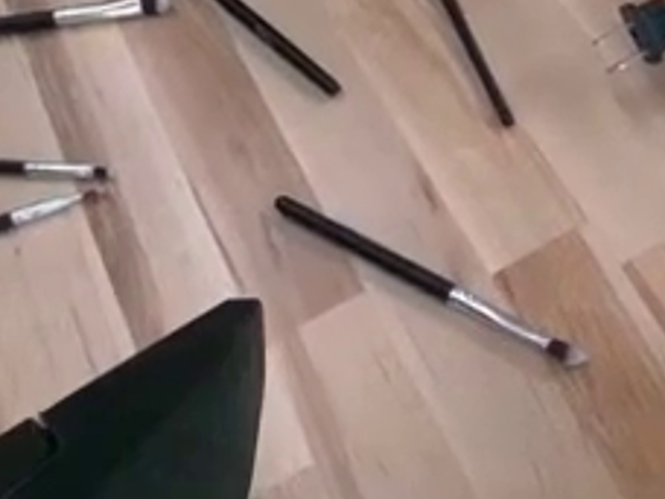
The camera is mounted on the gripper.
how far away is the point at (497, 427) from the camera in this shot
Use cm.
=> Approx. 33.5cm.
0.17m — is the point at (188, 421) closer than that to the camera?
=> Yep.
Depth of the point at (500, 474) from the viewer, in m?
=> Approx. 0.328m.
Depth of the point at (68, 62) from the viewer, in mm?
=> Approx. 439mm.
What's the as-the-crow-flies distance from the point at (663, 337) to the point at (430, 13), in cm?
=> Approx. 17.5cm.
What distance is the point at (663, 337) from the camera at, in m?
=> Approx. 0.336m.
